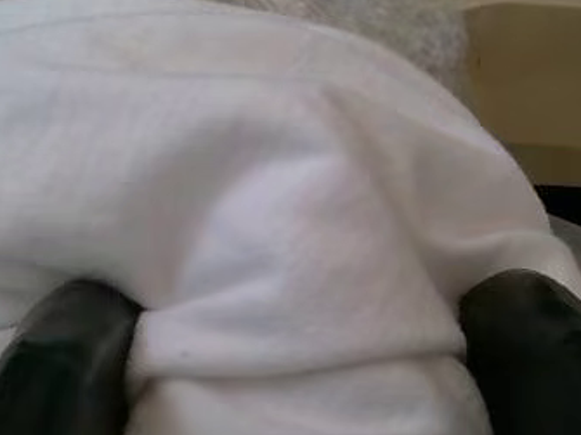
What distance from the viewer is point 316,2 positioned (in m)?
0.17

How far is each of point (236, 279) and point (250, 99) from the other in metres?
0.02

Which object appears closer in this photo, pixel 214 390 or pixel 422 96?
pixel 214 390

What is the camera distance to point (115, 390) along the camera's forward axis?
7.6 cm

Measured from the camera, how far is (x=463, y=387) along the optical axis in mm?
81

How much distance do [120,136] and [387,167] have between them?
0.107ft

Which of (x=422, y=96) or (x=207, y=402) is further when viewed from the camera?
(x=422, y=96)

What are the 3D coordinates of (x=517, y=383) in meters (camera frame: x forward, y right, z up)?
(0.079, 0.025, -0.019)

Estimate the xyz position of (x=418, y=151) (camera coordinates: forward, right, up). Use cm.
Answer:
(9.5, 1.7, 0.9)

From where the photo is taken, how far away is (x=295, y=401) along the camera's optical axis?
0.239 ft

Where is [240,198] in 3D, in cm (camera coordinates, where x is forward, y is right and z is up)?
(8.0, -0.6, 0.2)

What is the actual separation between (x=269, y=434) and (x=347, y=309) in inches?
0.60

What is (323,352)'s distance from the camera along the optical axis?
0.07 m

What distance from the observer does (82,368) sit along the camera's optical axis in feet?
0.23

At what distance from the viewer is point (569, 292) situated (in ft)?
0.28

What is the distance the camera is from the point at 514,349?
0.263 feet

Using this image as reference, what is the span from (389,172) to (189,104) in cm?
2.6

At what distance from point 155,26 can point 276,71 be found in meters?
0.02

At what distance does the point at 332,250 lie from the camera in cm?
7.6
